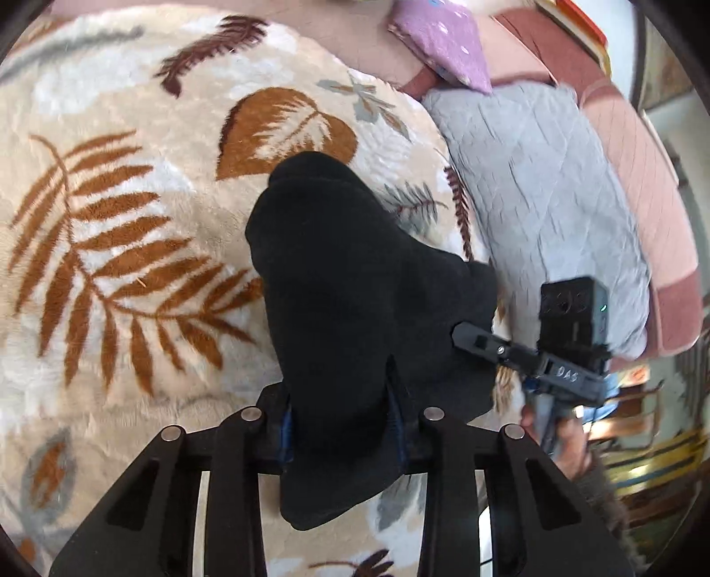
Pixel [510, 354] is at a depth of 156 millimeters.
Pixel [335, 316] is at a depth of 96 millimeters.
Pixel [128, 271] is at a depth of 101 millimeters.
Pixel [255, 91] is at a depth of 185 millimeters.
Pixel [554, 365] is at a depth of 138 millimeters.
